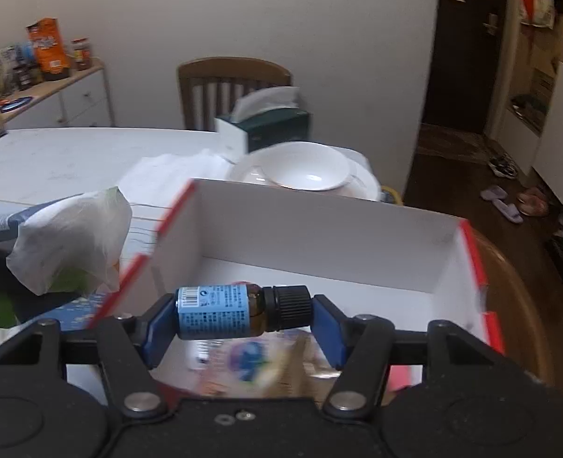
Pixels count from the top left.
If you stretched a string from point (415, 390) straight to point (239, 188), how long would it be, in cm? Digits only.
30.0
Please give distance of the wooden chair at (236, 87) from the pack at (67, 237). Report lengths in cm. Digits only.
125.0
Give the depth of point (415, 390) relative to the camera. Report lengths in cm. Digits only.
5.8
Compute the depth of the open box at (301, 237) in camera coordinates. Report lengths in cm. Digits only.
36.4
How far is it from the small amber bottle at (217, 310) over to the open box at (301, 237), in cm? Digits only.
23.5
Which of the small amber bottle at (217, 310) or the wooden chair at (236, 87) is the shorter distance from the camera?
small amber bottle
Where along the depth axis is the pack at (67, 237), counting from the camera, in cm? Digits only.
12.3
